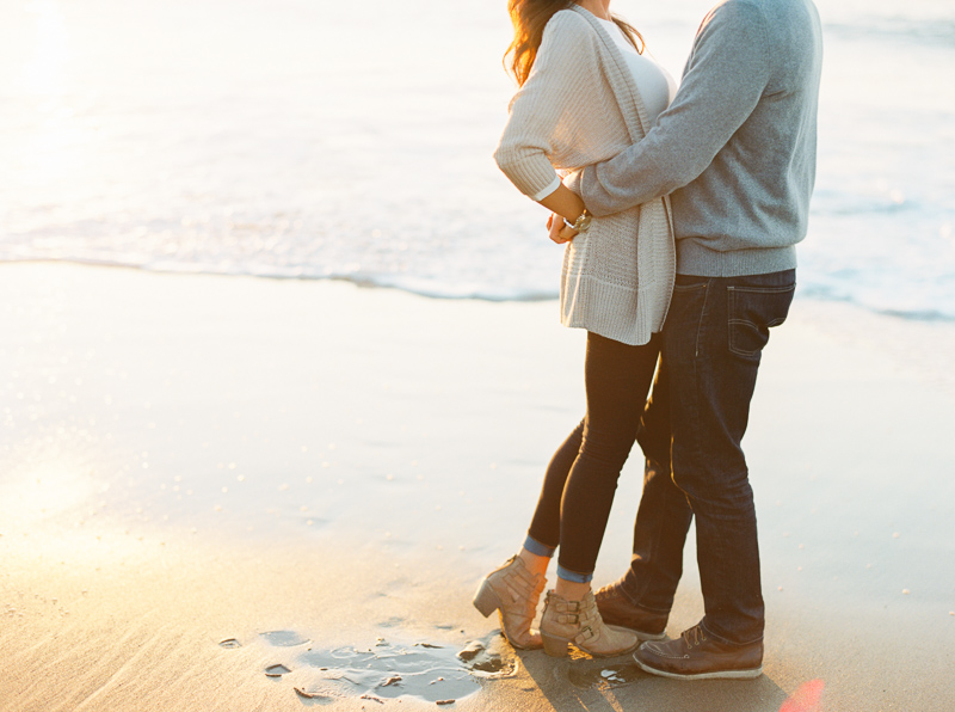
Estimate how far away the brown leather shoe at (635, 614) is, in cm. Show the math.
Opposite edges: (597, 591), (665, 638)
Real size across the line of sight ≈ 20.5 cm
Size in pixels = sqrt((665 - 597)^2 + (638 - 591)^2) = 83 px
Focal length ≈ 870 px
Distance = focal length * real size / size in pixels = 870 * 20.5 / 83 = 214.9 cm
